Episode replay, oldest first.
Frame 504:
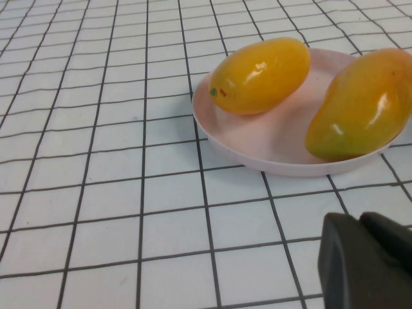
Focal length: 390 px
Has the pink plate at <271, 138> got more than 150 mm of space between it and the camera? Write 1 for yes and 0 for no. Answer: 1
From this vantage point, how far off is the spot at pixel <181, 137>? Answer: 354 mm
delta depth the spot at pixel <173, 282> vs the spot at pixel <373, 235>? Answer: 149 mm
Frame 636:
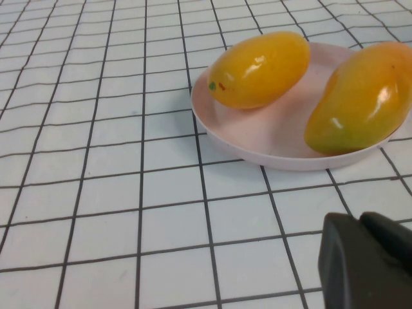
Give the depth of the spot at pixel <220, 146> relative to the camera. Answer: 317 mm
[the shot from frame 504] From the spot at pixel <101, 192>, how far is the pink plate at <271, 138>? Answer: 150 mm
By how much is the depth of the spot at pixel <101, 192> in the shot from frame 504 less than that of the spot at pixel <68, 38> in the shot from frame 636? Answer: 218 mm
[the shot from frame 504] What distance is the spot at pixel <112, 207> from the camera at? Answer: 297 mm
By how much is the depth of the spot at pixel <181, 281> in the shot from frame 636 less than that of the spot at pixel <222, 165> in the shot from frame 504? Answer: 79 mm
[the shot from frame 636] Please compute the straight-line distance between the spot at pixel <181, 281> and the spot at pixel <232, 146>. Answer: 109 mm
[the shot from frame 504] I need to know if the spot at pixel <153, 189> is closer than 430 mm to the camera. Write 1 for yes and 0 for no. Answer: 1
